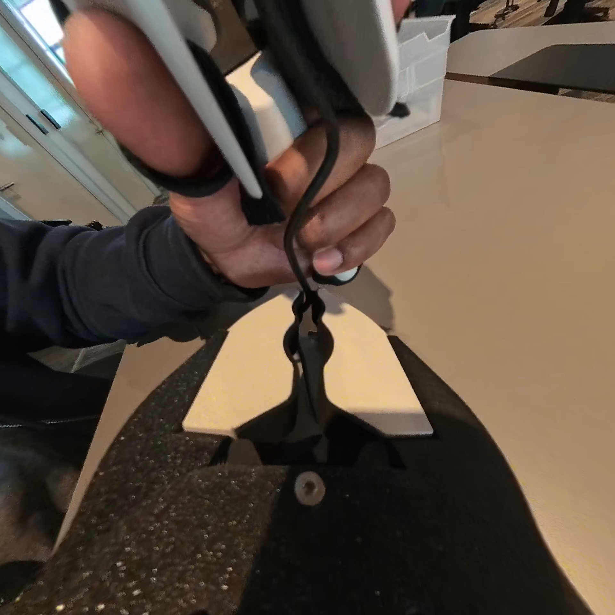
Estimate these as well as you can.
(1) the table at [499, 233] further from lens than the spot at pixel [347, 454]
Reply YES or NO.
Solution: YES.
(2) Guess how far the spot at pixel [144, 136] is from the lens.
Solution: About 5.7 cm.
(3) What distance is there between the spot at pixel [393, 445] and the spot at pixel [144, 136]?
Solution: About 9.1 cm.
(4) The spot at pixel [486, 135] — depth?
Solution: About 30.5 cm.
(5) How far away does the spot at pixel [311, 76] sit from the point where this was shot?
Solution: About 6.7 cm.
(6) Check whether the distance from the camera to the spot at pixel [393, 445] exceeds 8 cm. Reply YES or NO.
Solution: NO.
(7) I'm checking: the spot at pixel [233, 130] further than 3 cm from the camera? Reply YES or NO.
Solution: YES.
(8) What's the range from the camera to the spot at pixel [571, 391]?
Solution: About 13.3 cm.
